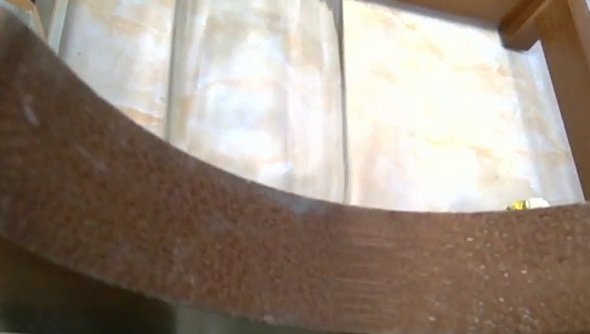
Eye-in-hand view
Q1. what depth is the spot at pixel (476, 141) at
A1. 10 in

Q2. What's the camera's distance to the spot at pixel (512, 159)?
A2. 10 in

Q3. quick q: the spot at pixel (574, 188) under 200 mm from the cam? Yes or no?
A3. no

